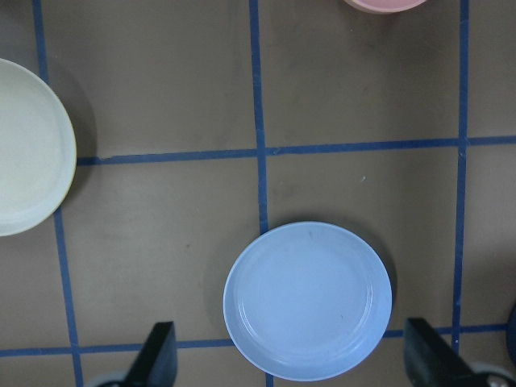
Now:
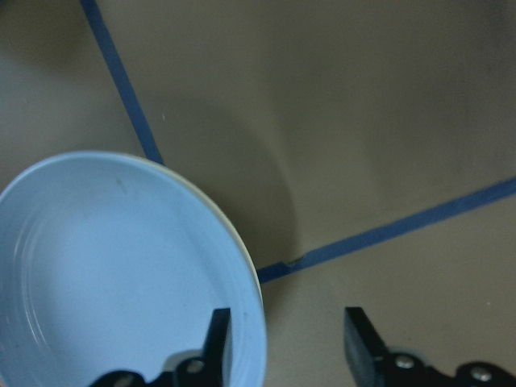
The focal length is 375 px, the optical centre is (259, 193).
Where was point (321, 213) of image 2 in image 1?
[126, 136]
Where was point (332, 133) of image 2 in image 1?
[144, 97]
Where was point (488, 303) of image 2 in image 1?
[197, 210]
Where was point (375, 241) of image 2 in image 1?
[150, 160]
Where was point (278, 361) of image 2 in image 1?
[79, 212]
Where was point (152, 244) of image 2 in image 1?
[26, 123]
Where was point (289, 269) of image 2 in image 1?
[101, 162]
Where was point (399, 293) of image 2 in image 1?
[155, 192]
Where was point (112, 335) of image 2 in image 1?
out of view
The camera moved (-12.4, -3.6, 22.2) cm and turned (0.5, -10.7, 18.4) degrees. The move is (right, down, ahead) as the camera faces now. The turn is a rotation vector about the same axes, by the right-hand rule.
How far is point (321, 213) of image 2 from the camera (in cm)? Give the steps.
Same point in image 1: (126, 136)
Lens distortion: small
With the camera's turn undone = (126, 136) rotated by (-0.5, 10.7, -18.4) degrees = (190, 174)
Shift in x = 190 - 321 = -131 px
Pixels from centre = 190 - 259 = -69 px
Depth = (focal length · move right - pixels from centre · move ahead) / shift = (375 · (-12.4) - (-69) · 22.2) / (-131) = (-4650 - (-1531.8)) / (-131) = -3118.2 / (-131) = 23.8 cm
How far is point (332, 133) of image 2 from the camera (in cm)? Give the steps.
Same point in image 1: (144, 97)
Lens distortion: small
With the camera's turn undone = (144, 97) rotated by (-0.5, 10.7, -18.4) degrees = (194, 133)
Shift in x = 194 - 332 = -138 px
Pixels from centre = 194 - 259 = -65 px
Depth = (focal length · move right - pixels from centre · move ahead) / shift = (375 · (-12.4) - (-65) · 22.2) / (-138) = (-4650 - (-1443)) / (-138) = -3207 / (-138) = 23.2 cm
